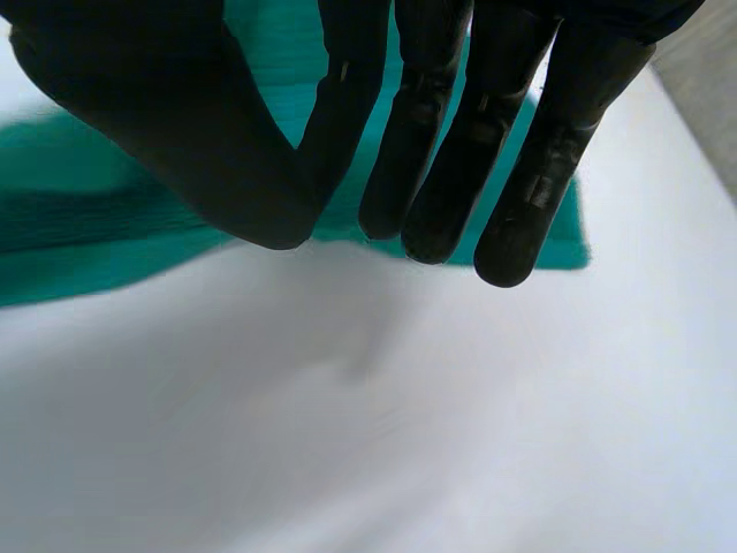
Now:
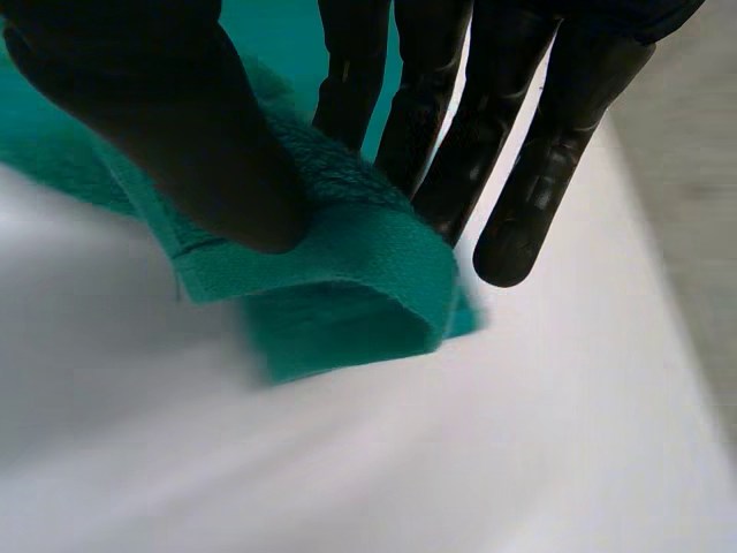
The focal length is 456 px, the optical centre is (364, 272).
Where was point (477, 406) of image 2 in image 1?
[584, 442]
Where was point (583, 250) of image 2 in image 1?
[676, 253]
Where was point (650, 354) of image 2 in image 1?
out of view
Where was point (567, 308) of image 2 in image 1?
[669, 320]
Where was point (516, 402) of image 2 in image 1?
[630, 435]
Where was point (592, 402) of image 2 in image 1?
[722, 431]
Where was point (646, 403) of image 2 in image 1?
out of view
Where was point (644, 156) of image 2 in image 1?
[729, 143]
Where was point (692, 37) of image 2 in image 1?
out of view
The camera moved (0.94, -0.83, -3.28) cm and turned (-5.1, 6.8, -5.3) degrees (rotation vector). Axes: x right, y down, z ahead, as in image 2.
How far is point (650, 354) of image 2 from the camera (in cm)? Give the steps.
Match in image 1: out of view, so can't triangulate
Depth by eye ≈ 52.1 cm
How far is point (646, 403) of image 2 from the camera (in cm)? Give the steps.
Match in image 1: out of view, so can't triangulate
Depth by eye ≈ 47.1 cm
